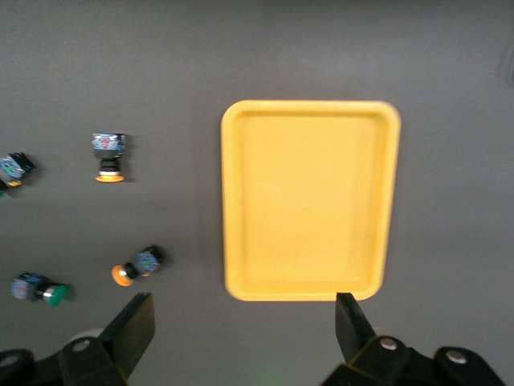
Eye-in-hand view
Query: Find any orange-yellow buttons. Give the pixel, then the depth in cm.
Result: (107,155), 47.7 cm
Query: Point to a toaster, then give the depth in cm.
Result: no toaster in view
